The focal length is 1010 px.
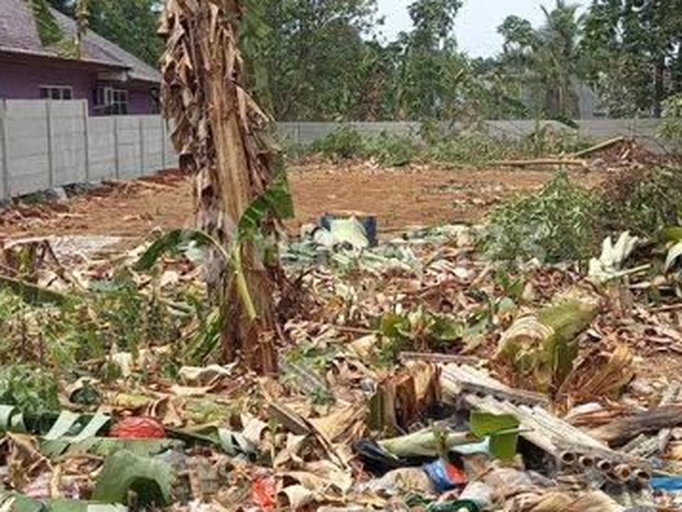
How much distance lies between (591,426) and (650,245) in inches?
158

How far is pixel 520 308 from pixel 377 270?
1981 millimetres

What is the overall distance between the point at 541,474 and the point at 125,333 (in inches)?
120

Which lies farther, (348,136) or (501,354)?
(348,136)

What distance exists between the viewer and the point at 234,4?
22.5 ft

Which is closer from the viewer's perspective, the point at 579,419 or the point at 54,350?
the point at 579,419

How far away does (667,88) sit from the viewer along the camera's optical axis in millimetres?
32534

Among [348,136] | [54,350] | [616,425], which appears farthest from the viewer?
[348,136]

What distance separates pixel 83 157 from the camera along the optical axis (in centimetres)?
2001

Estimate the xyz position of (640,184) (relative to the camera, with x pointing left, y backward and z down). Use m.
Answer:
(-2.71, -9.02, -0.65)

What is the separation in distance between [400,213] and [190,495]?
11.2 metres

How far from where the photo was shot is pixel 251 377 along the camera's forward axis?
5.73 m

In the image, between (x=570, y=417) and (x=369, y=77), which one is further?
(x=369, y=77)

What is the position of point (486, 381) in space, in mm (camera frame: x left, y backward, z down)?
(-710, -4898, 610)

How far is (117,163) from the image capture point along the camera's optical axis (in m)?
22.1

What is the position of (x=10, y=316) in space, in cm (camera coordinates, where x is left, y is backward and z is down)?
(207, -634, 38)

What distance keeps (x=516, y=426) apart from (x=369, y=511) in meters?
0.81

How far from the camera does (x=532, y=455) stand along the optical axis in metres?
4.38

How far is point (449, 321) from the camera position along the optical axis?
6346mm

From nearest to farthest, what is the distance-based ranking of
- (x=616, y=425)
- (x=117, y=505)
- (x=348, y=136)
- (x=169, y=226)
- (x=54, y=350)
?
(x=117, y=505) < (x=616, y=425) < (x=54, y=350) < (x=169, y=226) < (x=348, y=136)

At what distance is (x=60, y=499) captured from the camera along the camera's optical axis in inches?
156

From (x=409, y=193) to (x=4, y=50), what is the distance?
29.3 feet

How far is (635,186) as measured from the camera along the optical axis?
29.7 ft
